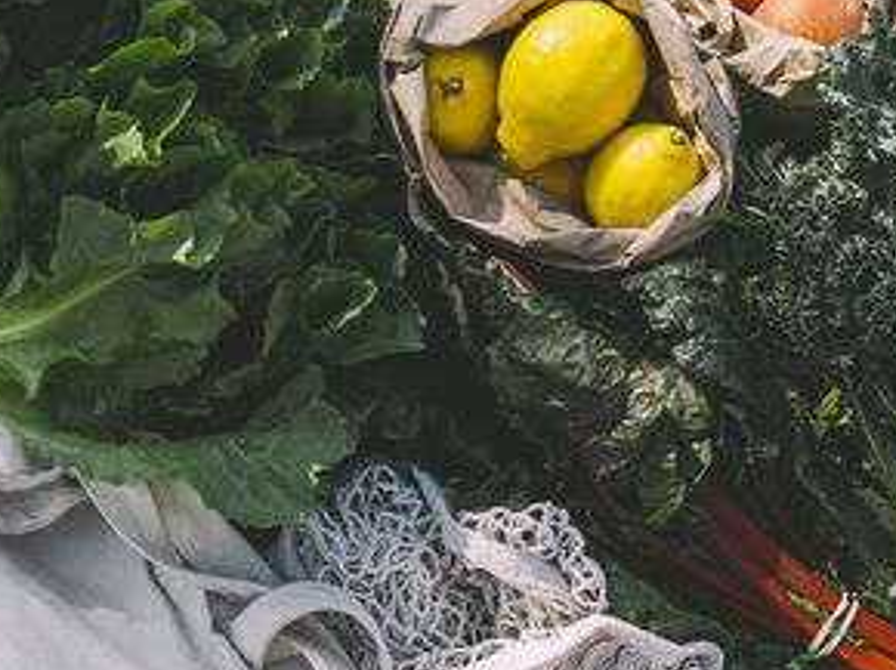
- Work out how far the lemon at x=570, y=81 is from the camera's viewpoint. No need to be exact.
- The image puts the lemon at x=570, y=81 at a depth of 0.76 metres.
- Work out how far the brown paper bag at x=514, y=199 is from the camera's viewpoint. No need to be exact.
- The image puts the brown paper bag at x=514, y=199 at a depth of 0.80 metres.
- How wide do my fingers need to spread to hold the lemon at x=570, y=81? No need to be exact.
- Width-wise, the lemon at x=570, y=81 comes in at 0.06 metres.
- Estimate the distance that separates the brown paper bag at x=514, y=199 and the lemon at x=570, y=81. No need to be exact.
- Straight-line distance, the brown paper bag at x=514, y=199 to the lemon at x=570, y=81: 0.07 metres.
